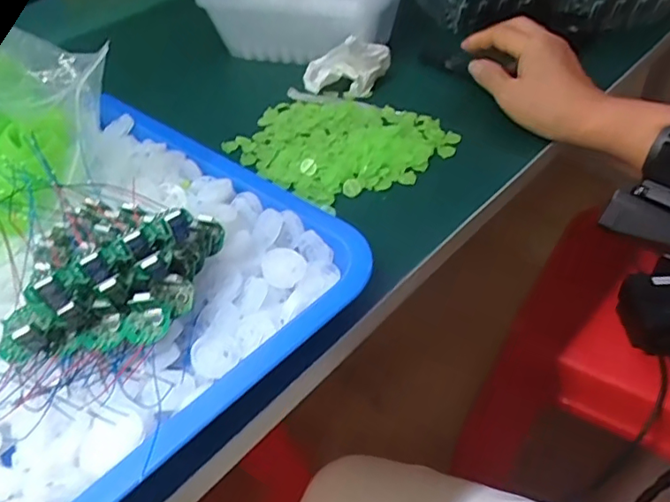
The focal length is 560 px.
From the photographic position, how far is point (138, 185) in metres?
0.388

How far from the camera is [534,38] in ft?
1.432

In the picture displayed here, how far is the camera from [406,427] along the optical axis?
117.6 cm

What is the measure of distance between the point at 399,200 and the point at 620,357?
0.344 m

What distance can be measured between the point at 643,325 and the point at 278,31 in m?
0.483

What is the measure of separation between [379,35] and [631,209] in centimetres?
27.7

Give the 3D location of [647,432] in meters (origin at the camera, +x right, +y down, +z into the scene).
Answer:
(0.328, 0.190, 0.588)

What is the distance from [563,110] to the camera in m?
0.409

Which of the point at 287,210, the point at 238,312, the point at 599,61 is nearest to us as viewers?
the point at 238,312

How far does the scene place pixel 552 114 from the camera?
16.35 inches

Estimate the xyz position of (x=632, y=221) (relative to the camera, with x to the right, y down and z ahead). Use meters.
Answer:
(0.218, -0.022, 0.411)

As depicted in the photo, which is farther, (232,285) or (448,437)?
(448,437)

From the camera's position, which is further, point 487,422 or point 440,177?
point 487,422

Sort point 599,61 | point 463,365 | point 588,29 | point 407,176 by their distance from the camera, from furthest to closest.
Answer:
1. point 463,365
2. point 599,61
3. point 588,29
4. point 407,176

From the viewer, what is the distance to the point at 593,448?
2.062 feet

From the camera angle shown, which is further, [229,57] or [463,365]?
[463,365]

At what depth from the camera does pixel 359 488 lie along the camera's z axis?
1.735 feet

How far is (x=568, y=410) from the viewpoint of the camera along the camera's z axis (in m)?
0.632

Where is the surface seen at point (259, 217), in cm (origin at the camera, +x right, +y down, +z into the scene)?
(-5.0, -2.2, 37.4)

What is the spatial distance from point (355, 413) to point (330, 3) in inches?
34.36

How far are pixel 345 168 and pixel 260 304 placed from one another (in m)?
0.152

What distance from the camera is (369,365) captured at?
1.154 meters

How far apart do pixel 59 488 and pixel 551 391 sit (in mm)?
539
